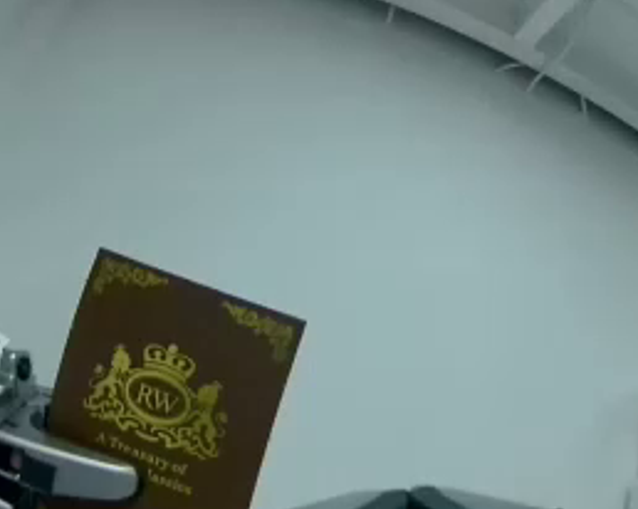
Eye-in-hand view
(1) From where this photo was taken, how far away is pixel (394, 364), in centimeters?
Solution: 117.5
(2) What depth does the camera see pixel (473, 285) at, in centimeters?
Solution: 129.3
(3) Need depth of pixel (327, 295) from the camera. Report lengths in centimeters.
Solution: 121.4
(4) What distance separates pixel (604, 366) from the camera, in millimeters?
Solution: 1277
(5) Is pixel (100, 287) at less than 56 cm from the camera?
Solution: yes
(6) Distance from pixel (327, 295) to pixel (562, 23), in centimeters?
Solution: 158.8
